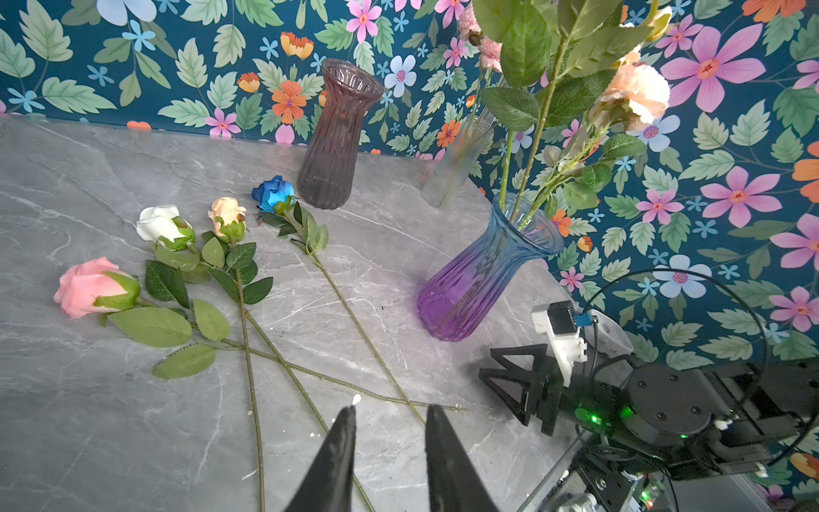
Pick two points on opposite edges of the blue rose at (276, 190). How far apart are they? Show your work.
True span ≈ 5.7 cm
Edges: (258, 203), (289, 182)
Apparent span = √((289 − 258)² + (203 − 182)²) = 37 px
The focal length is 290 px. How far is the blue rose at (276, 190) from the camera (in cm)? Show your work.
Distance = focal length × true span ÷ apparent span = 290 × 5.7 ÷ 37 = 44.7 cm
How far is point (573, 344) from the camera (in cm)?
34.7
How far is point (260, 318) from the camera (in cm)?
37.3
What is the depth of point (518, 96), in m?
0.267
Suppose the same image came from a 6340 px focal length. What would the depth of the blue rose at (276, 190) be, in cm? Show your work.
Distance = focal length × true span ÷ apparent span = 6340 × 5.7 ÷ 37 = 976.7 cm
